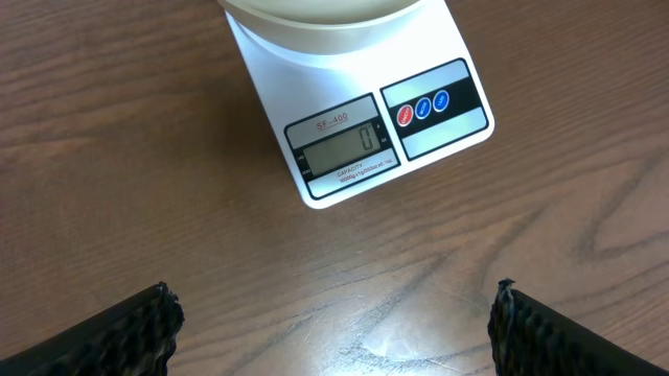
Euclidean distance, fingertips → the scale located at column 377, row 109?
0.171 meters
